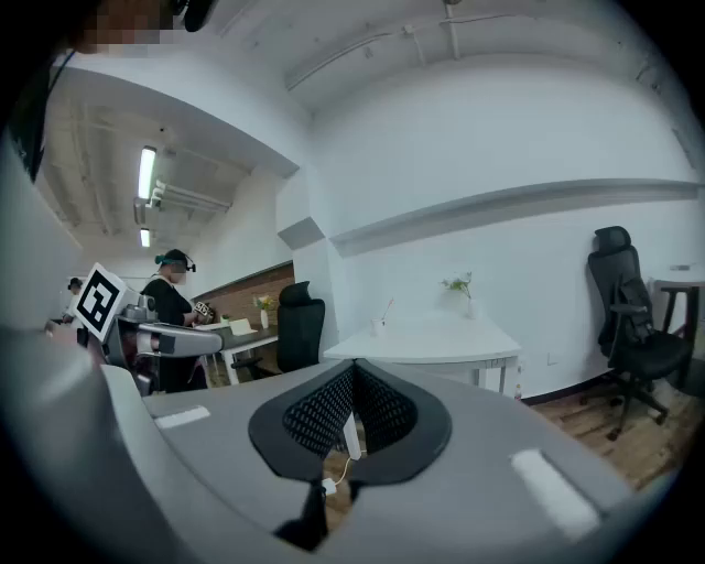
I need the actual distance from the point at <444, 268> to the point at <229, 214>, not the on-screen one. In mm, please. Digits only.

3345

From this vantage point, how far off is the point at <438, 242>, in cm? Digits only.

106.0

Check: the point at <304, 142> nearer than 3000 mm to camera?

yes

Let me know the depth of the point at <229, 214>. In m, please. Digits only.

2.460

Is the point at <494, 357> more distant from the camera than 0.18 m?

yes

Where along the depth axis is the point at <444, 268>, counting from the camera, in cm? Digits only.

104.1

